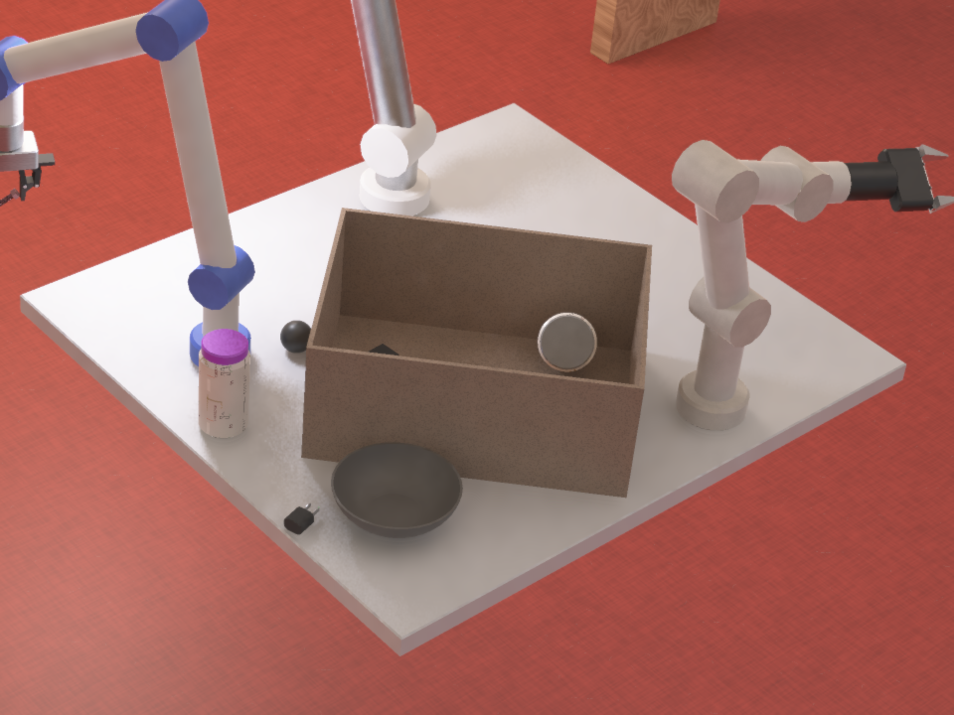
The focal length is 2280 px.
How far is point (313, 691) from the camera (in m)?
3.509
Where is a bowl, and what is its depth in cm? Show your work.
Position in the image: (397, 489)
Edges: (332, 490), (462, 490)
Apparent size = 462 − 332 = 130 px
True size ≈ 15.4 cm
Distance from the camera = focal length × true size ÷ apparent size = 2280 × 15.4 ÷ 130 = 270.1 cm
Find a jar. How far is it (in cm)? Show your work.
Position in the image: (566, 342)
Edges: (538, 342), (596, 342)
Apparent size = 596 − 538 = 58 px
True size ≈ 7.2 cm
Distance from the camera = focal length × true size ÷ apparent size = 2280 × 7.2 ÷ 58 = 283.0 cm
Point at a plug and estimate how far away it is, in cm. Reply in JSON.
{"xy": [300, 519], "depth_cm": 266.8}
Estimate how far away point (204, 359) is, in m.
2.738
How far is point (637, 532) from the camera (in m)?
3.862
